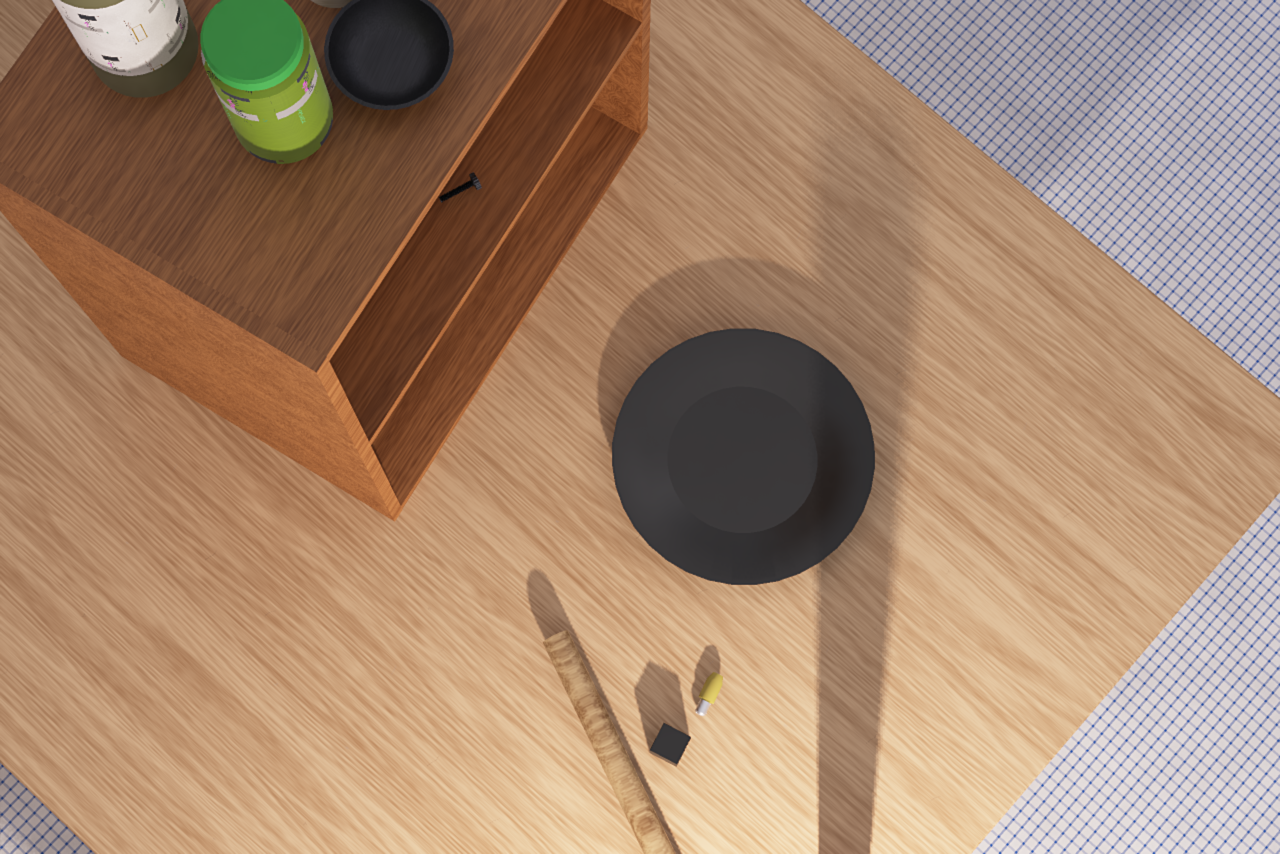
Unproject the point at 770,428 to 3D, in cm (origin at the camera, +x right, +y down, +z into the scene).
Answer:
(11.9, 0.1, 206.1)

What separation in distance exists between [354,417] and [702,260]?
51.3 cm

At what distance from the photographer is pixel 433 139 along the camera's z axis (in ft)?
5.134

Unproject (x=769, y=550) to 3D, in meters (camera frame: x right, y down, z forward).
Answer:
(0.116, 0.110, 2.028)

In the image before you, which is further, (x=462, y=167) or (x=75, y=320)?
(x=75, y=320)

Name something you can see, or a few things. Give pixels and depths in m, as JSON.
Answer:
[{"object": "bolt", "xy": [462, 188], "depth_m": 1.820}, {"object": "jar", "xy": [267, 78], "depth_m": 1.420}]

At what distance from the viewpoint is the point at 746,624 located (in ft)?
6.638

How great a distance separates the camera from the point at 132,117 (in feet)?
5.142

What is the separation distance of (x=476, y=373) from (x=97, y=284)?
0.424m

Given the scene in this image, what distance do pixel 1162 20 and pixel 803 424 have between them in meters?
1.063

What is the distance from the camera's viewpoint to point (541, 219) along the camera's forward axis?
2096 millimetres

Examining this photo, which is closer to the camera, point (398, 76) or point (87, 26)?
point (87, 26)

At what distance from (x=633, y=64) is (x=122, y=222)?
0.566 metres

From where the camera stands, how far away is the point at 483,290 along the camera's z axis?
2.080 metres

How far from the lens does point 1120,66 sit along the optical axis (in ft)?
9.288

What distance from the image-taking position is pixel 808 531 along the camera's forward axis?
6.664 feet

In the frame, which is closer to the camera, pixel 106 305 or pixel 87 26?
pixel 87 26

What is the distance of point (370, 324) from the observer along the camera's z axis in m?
1.803
